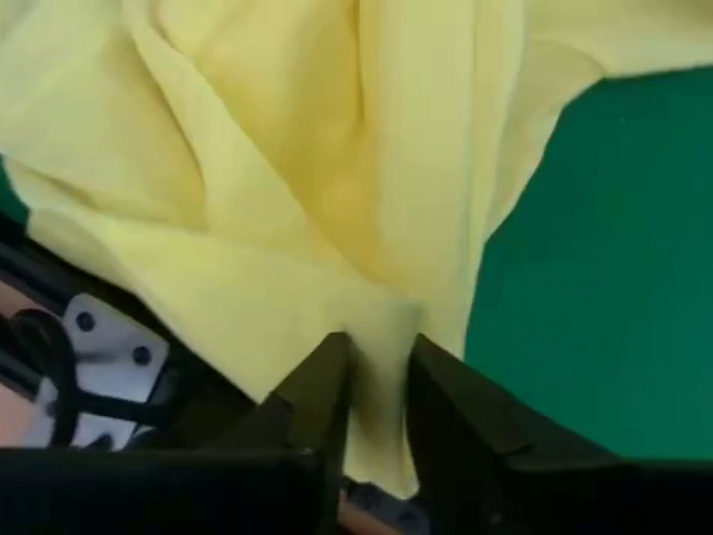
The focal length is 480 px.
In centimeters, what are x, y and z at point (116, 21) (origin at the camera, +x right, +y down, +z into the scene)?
(-8.8, -9.1, 16.9)

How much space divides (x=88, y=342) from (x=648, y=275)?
23.6 centimetres

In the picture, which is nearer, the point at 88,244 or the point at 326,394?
the point at 326,394

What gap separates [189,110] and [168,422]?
0.399ft

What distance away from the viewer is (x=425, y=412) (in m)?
0.082

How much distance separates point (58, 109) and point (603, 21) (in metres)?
0.193

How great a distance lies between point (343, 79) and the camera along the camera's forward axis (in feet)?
0.578

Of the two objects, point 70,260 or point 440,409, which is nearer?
point 440,409

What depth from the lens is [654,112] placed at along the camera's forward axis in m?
0.180

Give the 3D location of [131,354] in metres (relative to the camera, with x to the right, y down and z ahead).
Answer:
(-0.100, 0.039, 0.206)

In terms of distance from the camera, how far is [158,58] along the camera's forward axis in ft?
0.551

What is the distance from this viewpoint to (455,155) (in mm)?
154

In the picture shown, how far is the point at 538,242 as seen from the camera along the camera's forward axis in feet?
0.651

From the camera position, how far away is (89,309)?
0.673 ft

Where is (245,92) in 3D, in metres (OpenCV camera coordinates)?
(-0.041, -0.064, 0.173)

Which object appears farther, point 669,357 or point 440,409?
point 669,357

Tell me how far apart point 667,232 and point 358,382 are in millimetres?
150

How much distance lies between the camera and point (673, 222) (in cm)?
19.0

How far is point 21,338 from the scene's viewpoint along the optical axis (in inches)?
8.29

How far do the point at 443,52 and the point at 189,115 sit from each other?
0.292 feet

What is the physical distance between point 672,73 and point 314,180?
0.430 ft
